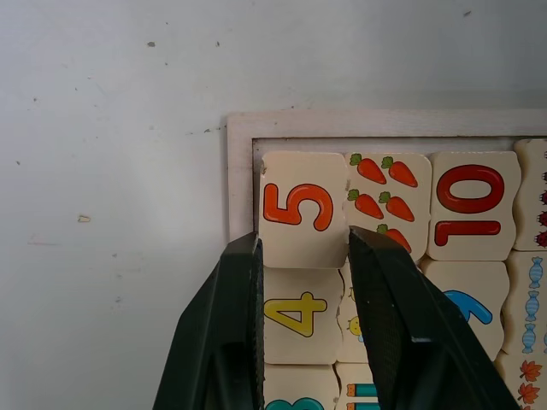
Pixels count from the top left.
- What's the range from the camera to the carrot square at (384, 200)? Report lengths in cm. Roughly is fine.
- 11 centimeters
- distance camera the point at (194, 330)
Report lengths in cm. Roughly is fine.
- 6 centimeters
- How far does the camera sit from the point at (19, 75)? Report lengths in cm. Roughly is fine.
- 11 centimeters
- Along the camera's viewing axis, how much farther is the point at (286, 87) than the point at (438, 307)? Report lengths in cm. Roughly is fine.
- 4 centimeters
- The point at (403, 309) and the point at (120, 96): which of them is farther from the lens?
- The point at (120, 96)
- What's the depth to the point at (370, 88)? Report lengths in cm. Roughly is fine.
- 11 centimeters
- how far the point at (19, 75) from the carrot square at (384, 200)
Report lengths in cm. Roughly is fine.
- 12 centimeters
